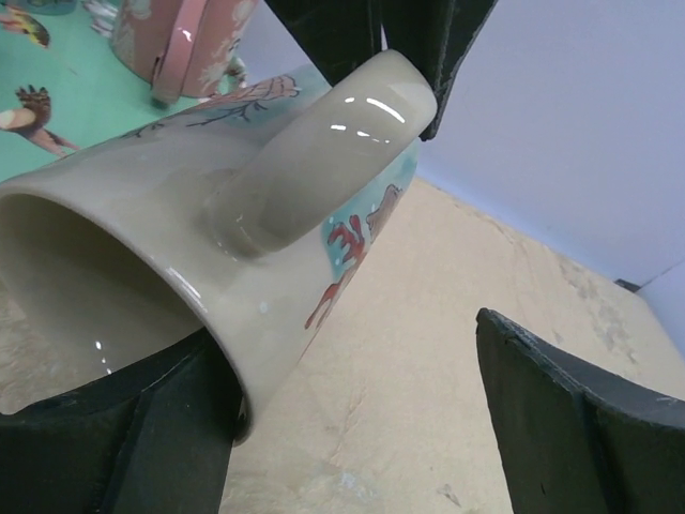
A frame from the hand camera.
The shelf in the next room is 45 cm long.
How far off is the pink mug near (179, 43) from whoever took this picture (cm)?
Approx. 31.4 centimetres.
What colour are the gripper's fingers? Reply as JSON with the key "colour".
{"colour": "black"}
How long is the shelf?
45 cm
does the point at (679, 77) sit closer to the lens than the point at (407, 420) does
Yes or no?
No.
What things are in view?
Mugs, a patterned green surface, gripper fingers, a tabletop, a wall
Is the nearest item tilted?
Yes, it is tilted over.
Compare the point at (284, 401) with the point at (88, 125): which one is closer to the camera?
The point at (284, 401).
